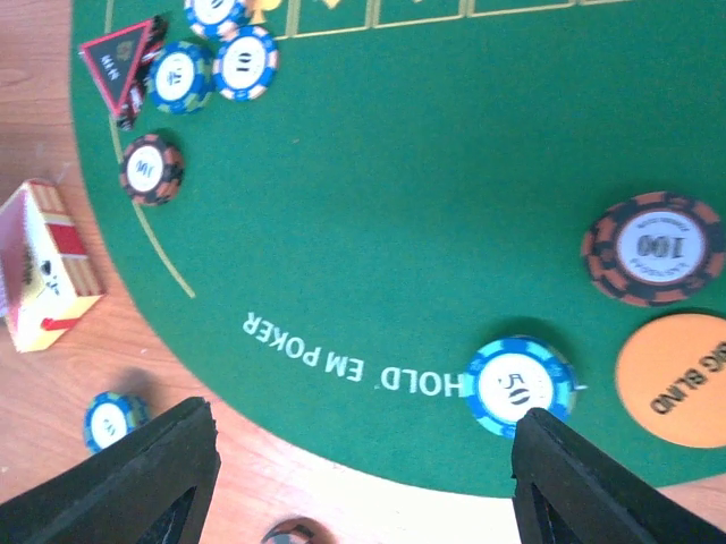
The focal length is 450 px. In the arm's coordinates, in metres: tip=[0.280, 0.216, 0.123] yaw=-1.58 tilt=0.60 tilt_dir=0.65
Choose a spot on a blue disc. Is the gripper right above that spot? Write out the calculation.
Blue disc: pixel (515, 374)
Where the gripper would land: (465, 353)
Error right in the image: about 0.022 m
Error up in the image: about -0.005 m
Image right, in the arm's axes = (cos(yaw), sin(yaw)) = (cos(-1.58), sin(-1.58)) = (-0.009, -1.000)
Image up, in the arm's axes = (-sin(yaw), cos(yaw)) = (1.000, -0.009)
Move = error right * image right + error up * image up = 0.022 * (-0.009, -1.000) + (-0.005) * (1.000, -0.009) = (-0.005, -0.022) m
Goal = tip + move = (0.280, 0.216) + (-0.005, -0.022) = (0.275, 0.194) m
Distance to move = sqrt((-0.005)^2 + (-0.022)^2) = 0.023 m
Lined up (within 0.02 m)? 0.023 >= 0.02, so no
